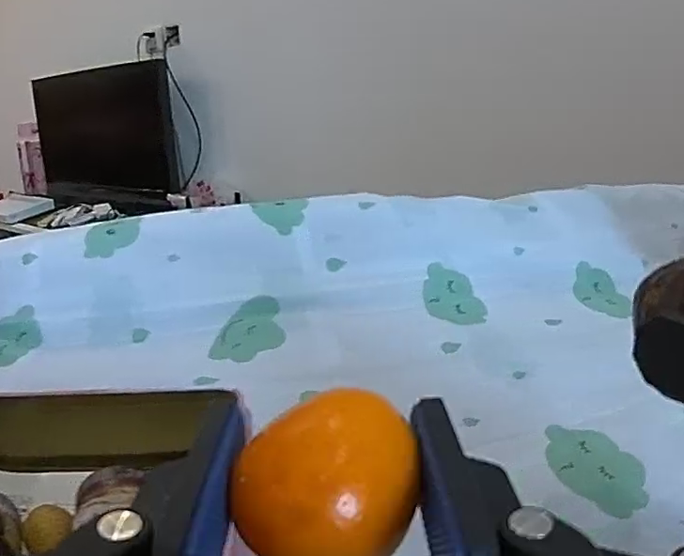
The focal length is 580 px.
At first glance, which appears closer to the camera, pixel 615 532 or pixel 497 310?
pixel 615 532

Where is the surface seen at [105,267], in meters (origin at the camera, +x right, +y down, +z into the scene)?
(-0.174, -0.008, 0.398)

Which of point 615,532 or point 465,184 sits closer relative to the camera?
point 615,532

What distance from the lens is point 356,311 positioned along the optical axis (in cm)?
39.8

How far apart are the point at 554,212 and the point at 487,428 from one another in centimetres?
24.1

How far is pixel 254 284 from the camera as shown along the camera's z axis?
40.8cm

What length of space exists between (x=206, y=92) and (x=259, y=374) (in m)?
1.59

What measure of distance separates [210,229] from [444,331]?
0.618 feet

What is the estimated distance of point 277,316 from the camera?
0.39m

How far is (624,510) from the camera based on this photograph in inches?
8.36

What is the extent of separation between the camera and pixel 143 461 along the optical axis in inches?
9.88

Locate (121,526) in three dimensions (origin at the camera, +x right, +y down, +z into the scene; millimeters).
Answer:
(-32, 37, 75)

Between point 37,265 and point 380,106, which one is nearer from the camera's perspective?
point 37,265

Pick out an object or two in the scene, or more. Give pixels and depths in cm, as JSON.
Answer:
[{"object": "orange", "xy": [326, 486], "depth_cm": 9.1}, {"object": "tin", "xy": [80, 409], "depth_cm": 23.6}]

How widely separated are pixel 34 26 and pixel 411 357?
2.48 meters

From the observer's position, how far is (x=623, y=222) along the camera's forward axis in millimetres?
450

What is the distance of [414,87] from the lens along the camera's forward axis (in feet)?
4.64

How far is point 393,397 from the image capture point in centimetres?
30.6
